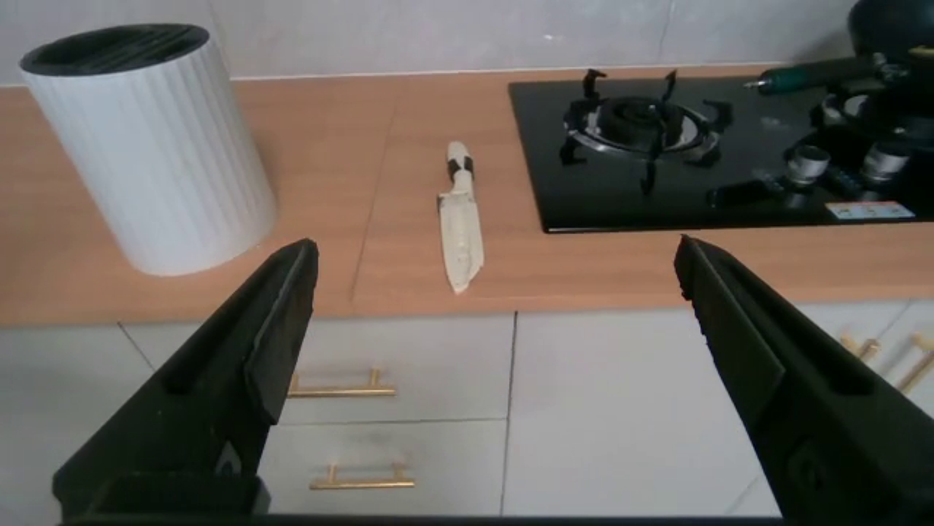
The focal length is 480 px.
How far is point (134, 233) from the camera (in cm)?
41.6
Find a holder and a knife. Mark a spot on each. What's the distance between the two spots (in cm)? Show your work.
Holder: at (151, 143), depth ≈ 37.6 cm
Knife: at (458, 233), depth ≈ 48.1 cm
Difference across the image ≈ 25.2 cm
Depth difference = 48.1 − 37.6 = 10.5 cm
Total distance = √(difference across the image² + depth difference²) = √(25.2² + 10.5²) = 27.3 cm
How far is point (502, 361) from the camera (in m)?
0.515
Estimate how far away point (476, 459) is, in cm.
67.2
